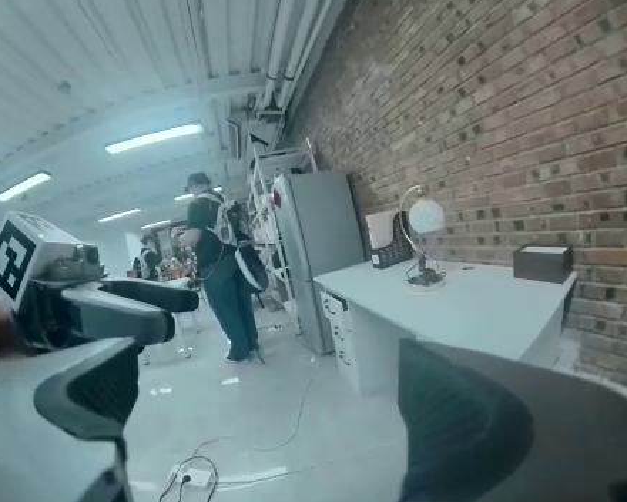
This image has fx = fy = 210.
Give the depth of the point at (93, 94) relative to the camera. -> Around 1.09 meters.
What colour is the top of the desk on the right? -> White
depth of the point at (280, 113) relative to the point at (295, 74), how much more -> It's 0.62 meters farther away.
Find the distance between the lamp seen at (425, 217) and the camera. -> It's 0.76 meters away.
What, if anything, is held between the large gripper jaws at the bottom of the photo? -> Nothing
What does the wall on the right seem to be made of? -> It seems to be made of bricks.
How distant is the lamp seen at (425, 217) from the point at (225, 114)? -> Around 2.89 meters.
